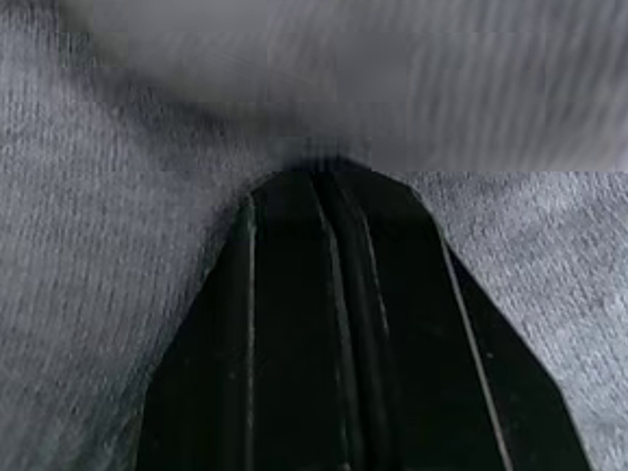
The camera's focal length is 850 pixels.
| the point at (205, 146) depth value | 0.087 metres. |
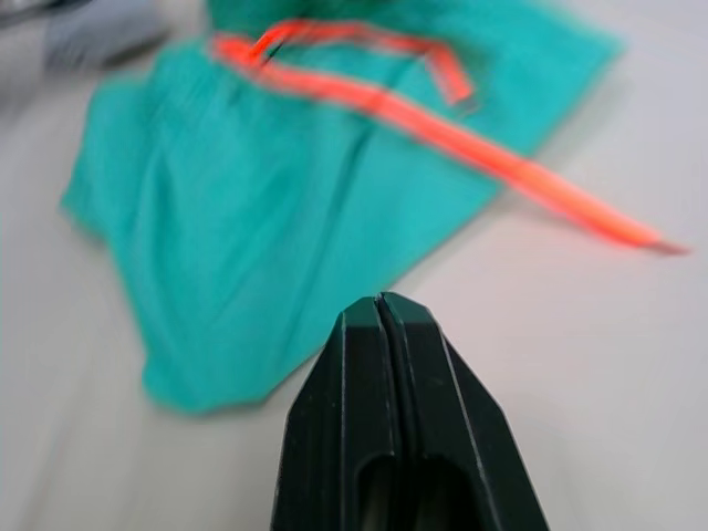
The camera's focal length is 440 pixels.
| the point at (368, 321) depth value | 0.076 metres. |
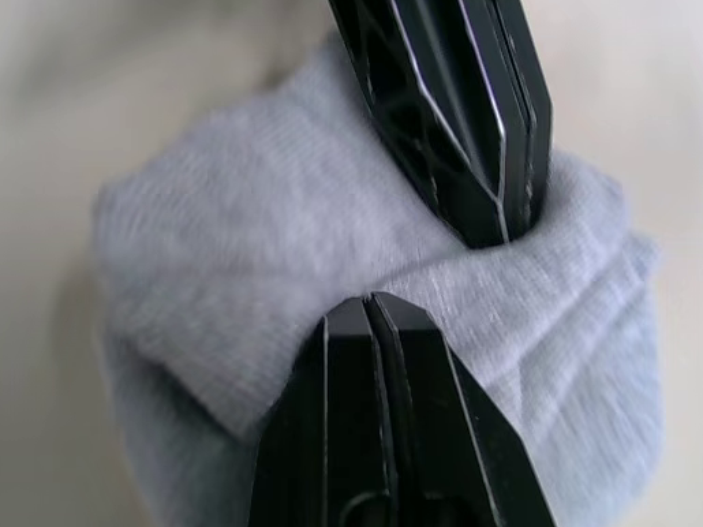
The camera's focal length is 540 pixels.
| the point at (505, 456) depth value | 0.062 metres. |
